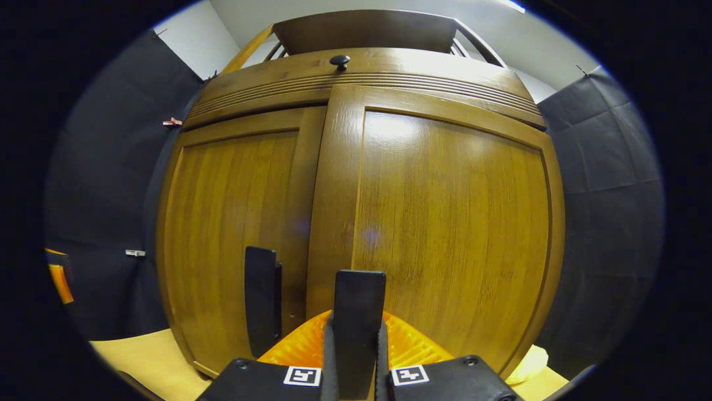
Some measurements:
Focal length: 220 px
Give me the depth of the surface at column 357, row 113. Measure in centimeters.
about 17.8 centimeters
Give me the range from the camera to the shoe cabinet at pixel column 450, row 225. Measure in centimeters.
about 15.6 centimeters
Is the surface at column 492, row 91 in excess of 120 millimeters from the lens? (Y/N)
Y
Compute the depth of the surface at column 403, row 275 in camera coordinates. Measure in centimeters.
about 15.1 centimeters
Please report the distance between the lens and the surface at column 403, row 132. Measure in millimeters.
about 176 millimeters
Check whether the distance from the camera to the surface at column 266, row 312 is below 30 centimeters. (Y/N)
Y
